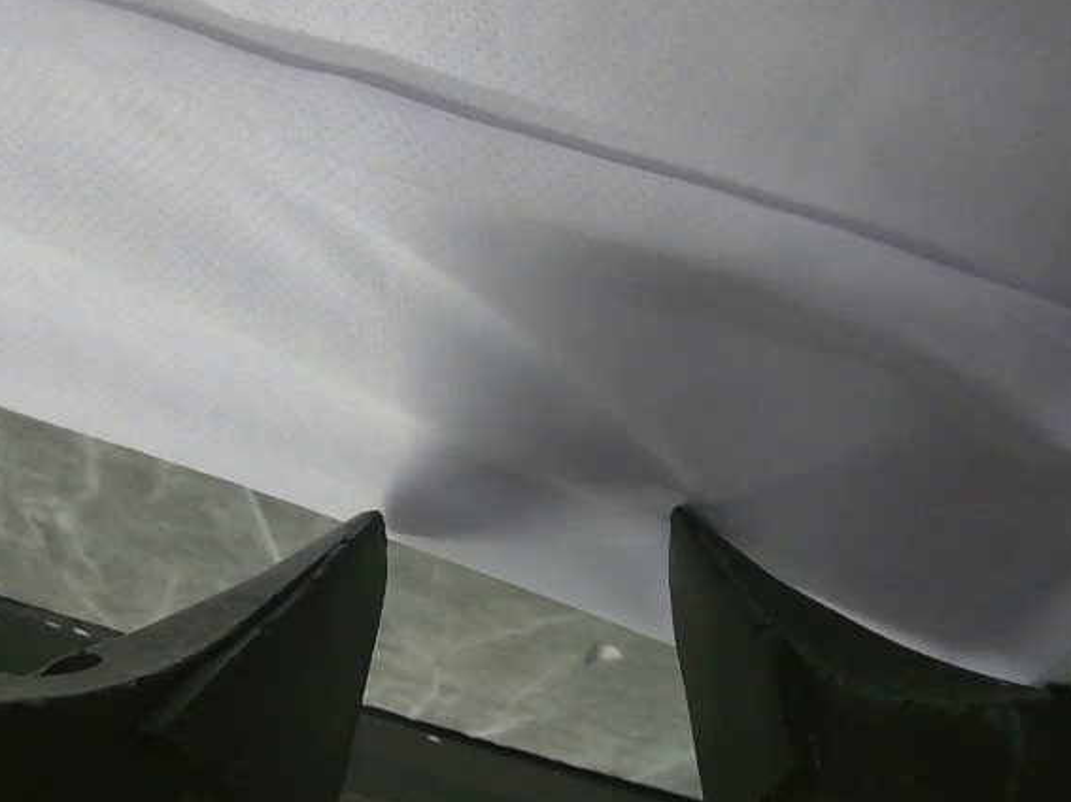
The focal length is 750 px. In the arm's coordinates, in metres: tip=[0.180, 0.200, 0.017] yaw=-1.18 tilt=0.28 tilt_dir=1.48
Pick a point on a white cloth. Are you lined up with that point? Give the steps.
White cloth: at (526, 272)
Going straight down, the gripper lands at: (534, 507)
Gap right in the image ≈ 0.000 m
Gap up in the image ≈ 0.055 m
Image right, in the arm's axes = (cos(yaw), sin(yaw)) = (cos(-1.18), sin(-1.18)) = (0.381, -0.925)
Image up, in the arm's axes = (-sin(yaw), cos(yaw)) = (0.925, 0.381)
Move = gap right × image right + gap up × image up = 0.000 × (0.381, -0.925) + 0.055 × (0.925, 0.381) = (0.051, 0.021) m
Goal = tip + move = (0.180, 0.200) + (0.051, 0.021) = (0.231, 0.221) m
Length of the move = √(0.051² + 0.021²) = 0.055 m
Lined up (within 0.02 m)? 0.055 ≥ 0.02, so no
